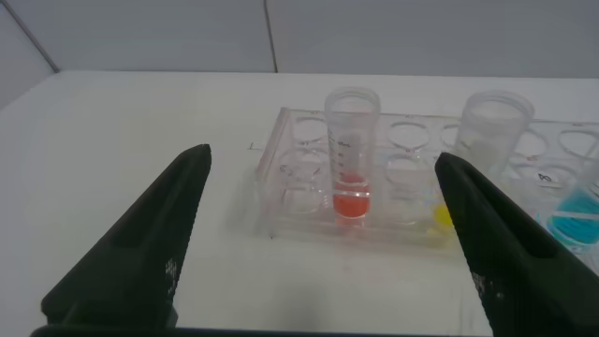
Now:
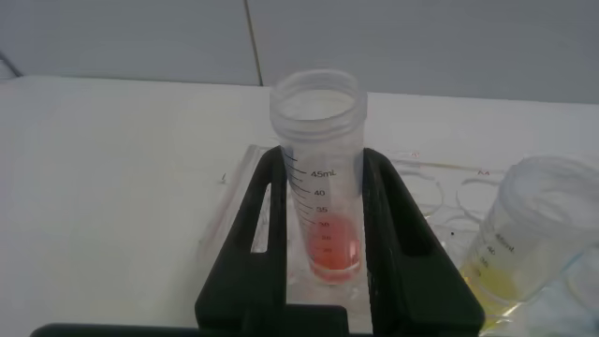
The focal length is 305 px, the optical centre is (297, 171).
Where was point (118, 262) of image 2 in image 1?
hidden
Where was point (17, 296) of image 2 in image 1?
[74, 250]
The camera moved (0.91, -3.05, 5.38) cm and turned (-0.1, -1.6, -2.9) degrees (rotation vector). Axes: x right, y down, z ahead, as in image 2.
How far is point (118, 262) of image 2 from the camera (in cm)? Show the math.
Match in image 1: hidden, so can't triangulate
Depth ≈ 22.6 cm
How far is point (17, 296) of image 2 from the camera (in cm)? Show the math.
Match in image 1: (74, 250)
Lens distortion: small
With the camera's turn undone = (74, 250) rotated by (0.1, 1.6, 2.9) degrees = (83, 237)
Disparity in x = 83 - 17 = 66 px
Pixels from centre = 83 - 297 = -214 px
Depth = (focal length * move right - pixels from centre * move ahead) / disparity = (305 * 0.91 - (-214) * 5.38) / 66 = (277.55 - (-1151.32)) / 66 = 1428.87 / 66 = 21.6 cm
